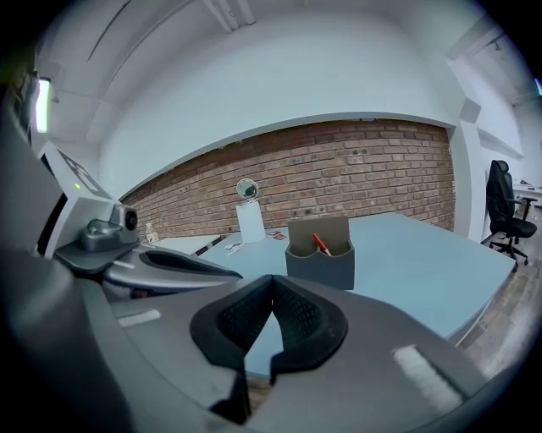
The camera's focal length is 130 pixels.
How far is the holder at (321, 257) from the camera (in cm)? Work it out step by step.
Physical size ~ 15.4 cm
Edge pixels: (284, 253), (354, 253)
Size in pixels = 354 - 284 = 70 px
Distance = focal length * physical size / size in pixels = 130 * 15.4 / 70 = 28.6 cm
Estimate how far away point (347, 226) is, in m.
0.28
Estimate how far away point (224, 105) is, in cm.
67.4
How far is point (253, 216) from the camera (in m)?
0.67
